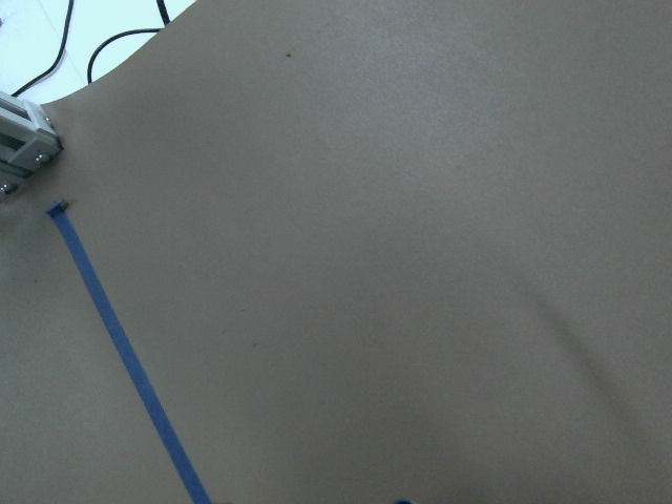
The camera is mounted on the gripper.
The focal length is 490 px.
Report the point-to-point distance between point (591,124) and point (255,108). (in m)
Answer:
Straight-line distance, point (591,124) to point (255,108): 0.191 m.
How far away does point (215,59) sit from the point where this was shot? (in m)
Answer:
Looking through the camera, point (215,59) is about 0.315 m away.
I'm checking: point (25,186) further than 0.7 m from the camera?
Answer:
No
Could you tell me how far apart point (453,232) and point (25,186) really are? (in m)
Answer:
The real-world distance between point (453,232) and point (25,186) is approximately 0.296 m.
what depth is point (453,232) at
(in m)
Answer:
Point (453,232) appears at a camera distance of 0.261 m.
